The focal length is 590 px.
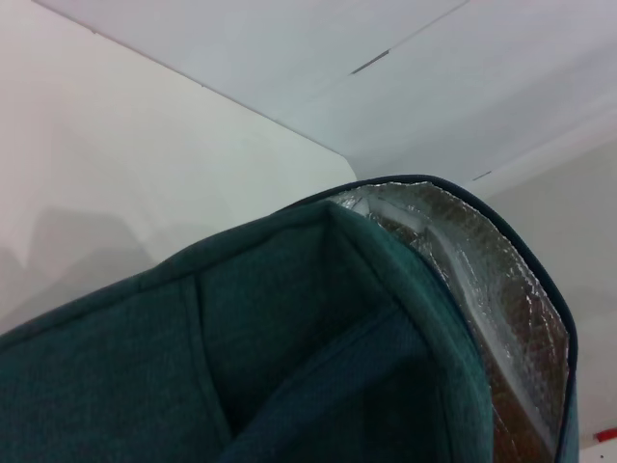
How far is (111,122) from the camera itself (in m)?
0.376

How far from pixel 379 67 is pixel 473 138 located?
383 mm

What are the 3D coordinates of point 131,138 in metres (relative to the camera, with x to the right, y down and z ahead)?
(-0.113, -0.063, 0.389)

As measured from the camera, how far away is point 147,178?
0.382m

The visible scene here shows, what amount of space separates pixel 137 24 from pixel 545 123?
2.551 feet

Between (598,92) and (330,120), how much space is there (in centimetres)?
49.4

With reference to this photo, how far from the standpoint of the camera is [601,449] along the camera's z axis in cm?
154.5

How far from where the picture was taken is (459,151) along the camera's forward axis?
97.5 centimetres

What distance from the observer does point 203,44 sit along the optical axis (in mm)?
467

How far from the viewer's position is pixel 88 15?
39.2 centimetres

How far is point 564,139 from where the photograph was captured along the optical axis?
44.69 inches

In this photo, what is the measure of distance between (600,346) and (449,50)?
0.934 metres

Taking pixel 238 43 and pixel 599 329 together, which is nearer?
pixel 238 43

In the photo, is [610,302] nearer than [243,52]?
No

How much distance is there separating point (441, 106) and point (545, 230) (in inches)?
27.33

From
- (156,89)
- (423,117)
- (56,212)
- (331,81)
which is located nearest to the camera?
(56,212)

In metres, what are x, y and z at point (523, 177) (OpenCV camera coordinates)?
(0.495, -0.126, 1.322)

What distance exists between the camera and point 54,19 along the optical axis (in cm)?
37.4

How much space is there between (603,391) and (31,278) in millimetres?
1315

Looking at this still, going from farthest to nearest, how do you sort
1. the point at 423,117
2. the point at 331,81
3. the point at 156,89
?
the point at 423,117 → the point at 331,81 → the point at 156,89

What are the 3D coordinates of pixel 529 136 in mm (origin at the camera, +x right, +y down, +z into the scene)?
(395, -171, 1030)

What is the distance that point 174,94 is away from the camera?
471 mm

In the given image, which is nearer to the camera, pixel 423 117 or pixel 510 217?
pixel 423 117
